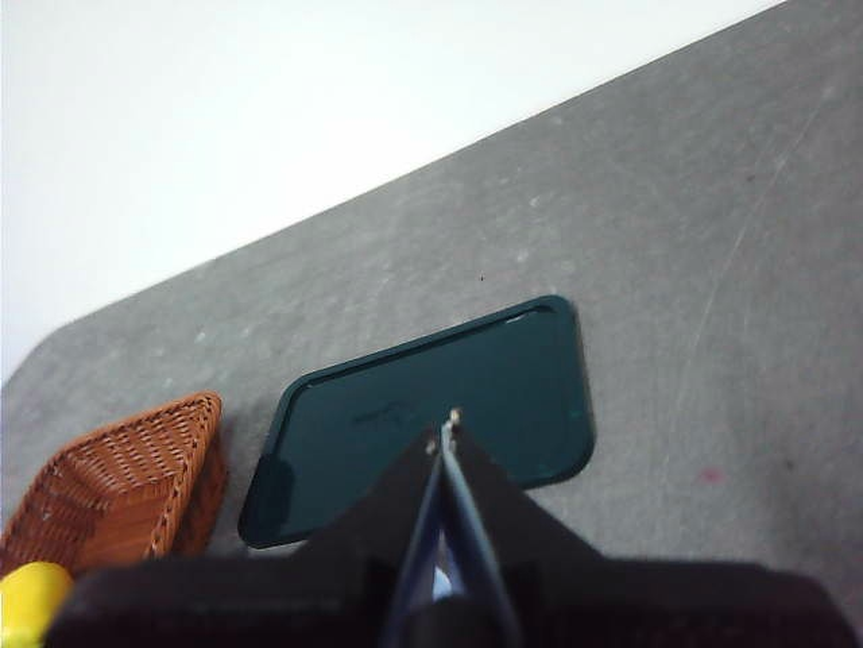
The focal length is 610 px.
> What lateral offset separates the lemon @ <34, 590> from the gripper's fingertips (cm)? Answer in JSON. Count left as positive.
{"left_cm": 28}
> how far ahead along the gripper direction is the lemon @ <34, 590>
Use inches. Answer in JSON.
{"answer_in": 9}
